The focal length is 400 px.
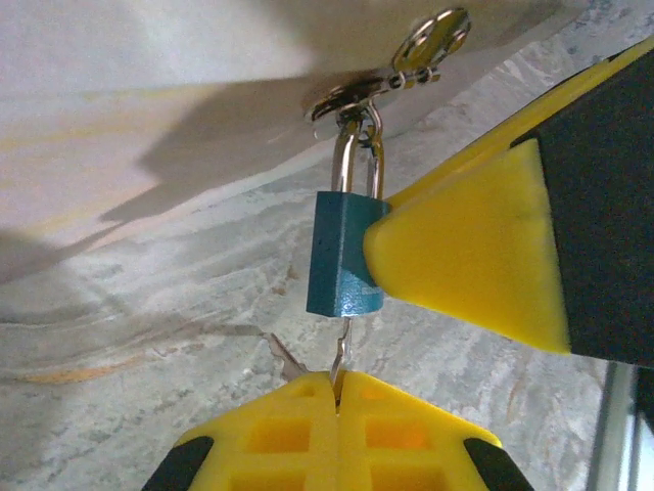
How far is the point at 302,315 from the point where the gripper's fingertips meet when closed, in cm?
3.7

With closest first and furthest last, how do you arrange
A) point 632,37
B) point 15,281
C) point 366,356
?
1. point 15,281
2. point 366,356
3. point 632,37

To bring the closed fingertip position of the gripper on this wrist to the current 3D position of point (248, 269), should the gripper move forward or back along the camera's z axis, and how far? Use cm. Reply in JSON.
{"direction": "forward", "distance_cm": 2.7}

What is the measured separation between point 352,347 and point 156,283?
6.5cm

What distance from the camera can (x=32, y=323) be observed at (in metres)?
0.083

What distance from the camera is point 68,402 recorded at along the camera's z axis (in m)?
0.083

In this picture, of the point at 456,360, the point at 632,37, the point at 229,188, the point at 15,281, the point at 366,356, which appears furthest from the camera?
the point at 632,37

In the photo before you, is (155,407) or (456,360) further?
(456,360)

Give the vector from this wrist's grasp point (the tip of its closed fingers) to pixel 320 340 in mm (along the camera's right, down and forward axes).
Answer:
(-5, -5, 34)

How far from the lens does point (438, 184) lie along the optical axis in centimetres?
7.7

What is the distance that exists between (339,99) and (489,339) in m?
0.145

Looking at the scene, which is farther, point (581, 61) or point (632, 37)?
point (581, 61)

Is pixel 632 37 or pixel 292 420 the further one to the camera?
pixel 632 37

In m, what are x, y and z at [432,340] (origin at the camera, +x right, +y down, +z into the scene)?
(0.040, 0.038, 0.161)

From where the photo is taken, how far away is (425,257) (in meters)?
0.077

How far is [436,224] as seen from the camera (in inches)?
2.90

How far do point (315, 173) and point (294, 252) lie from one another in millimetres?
35

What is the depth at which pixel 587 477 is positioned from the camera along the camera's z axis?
0.663ft

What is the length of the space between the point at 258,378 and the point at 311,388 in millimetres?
33

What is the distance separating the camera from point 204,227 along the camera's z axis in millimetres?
115

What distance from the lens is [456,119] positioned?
240 mm

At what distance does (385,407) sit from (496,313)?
26 millimetres

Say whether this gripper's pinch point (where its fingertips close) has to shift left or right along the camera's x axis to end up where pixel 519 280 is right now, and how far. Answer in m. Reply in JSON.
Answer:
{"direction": "right", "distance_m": 0.030}

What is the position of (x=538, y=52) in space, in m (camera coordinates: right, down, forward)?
(0.212, -0.199, 0.408)

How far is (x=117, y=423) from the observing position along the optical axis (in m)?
0.087

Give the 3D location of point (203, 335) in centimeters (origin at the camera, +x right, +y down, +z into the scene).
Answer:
(-3.4, 2.3, 10.5)
